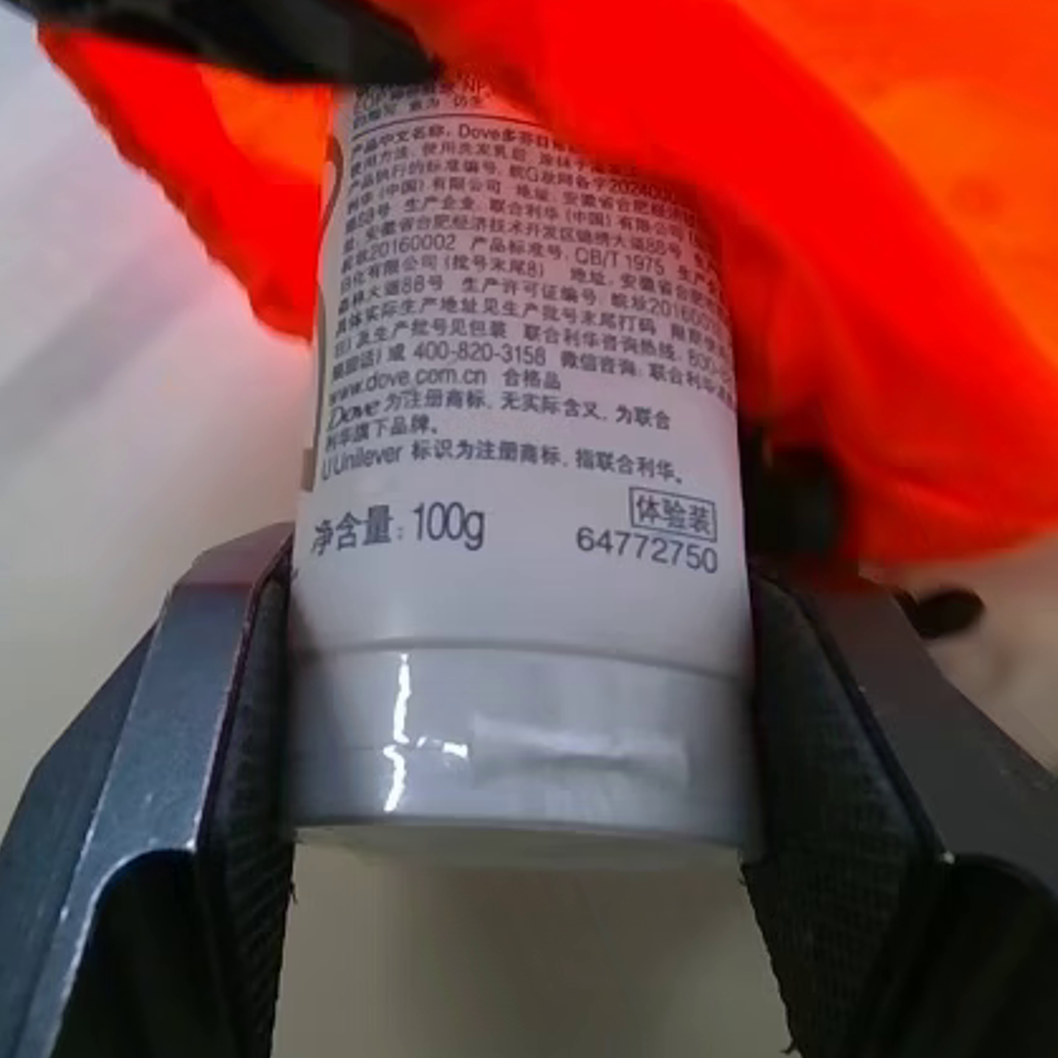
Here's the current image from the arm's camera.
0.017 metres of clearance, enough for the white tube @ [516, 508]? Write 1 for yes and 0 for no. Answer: 0
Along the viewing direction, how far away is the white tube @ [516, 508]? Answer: around 0.075 metres
